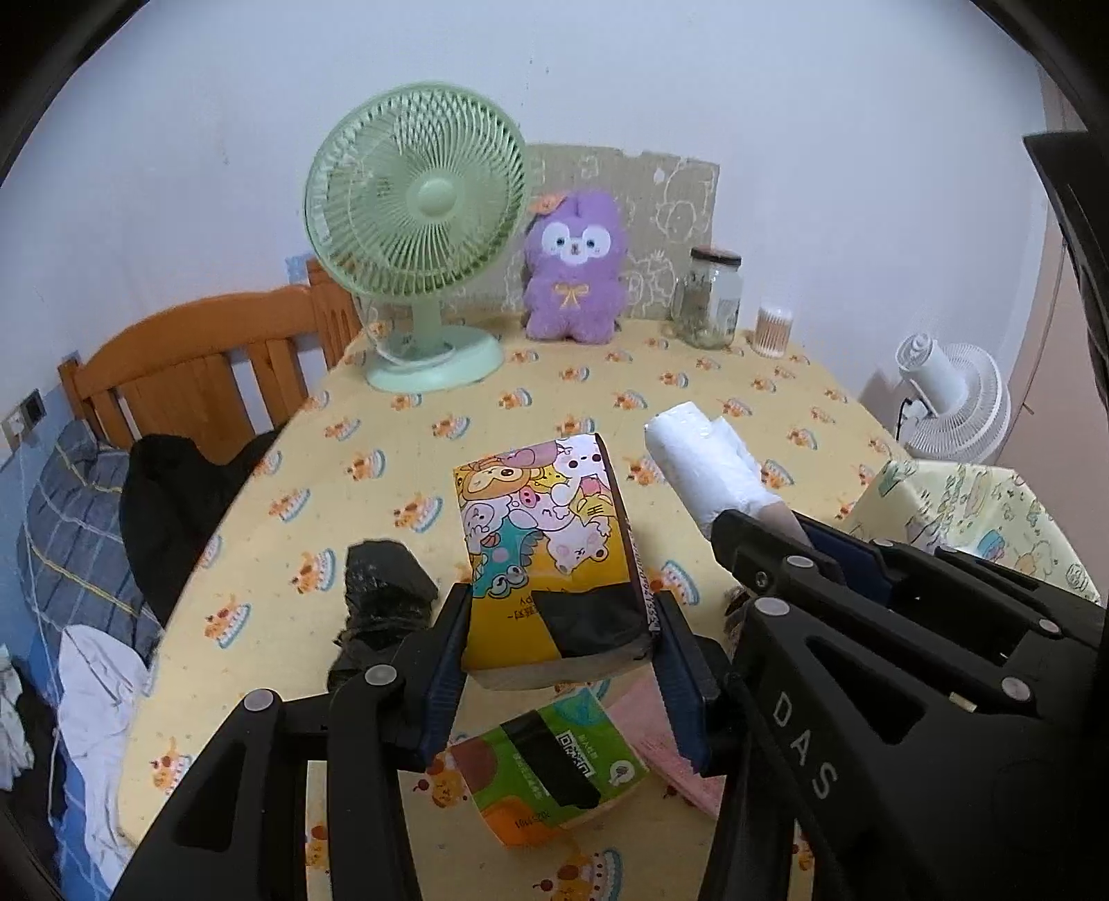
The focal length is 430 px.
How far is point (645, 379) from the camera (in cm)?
48.3
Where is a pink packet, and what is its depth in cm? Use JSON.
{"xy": [637, 714], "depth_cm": 19.3}
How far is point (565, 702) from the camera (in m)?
0.178
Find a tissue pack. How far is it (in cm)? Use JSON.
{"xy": [563, 608], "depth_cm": 10.1}
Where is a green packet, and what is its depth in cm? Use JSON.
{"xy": [548, 768], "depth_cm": 15.2}
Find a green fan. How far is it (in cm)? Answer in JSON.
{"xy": [417, 186], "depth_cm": 27.9}
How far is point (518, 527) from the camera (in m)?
0.117
